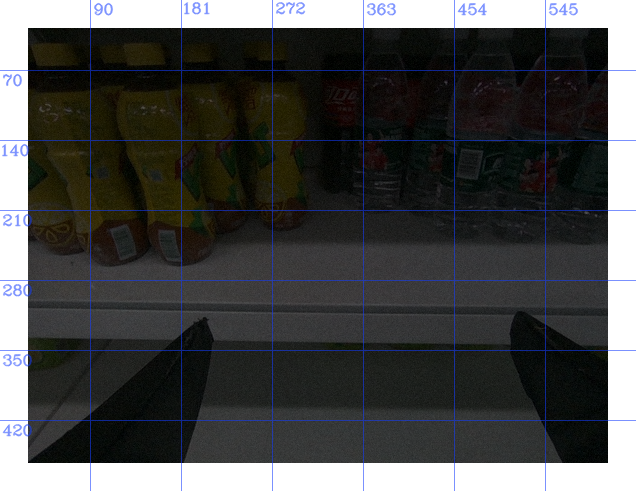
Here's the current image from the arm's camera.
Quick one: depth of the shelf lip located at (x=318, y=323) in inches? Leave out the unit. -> 13.0
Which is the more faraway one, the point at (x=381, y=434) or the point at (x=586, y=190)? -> point at (x=381, y=434)
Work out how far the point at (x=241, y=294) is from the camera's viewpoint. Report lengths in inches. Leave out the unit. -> 13.6
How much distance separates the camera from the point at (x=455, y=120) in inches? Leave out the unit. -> 15.0
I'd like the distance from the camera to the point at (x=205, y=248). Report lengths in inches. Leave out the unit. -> 15.2
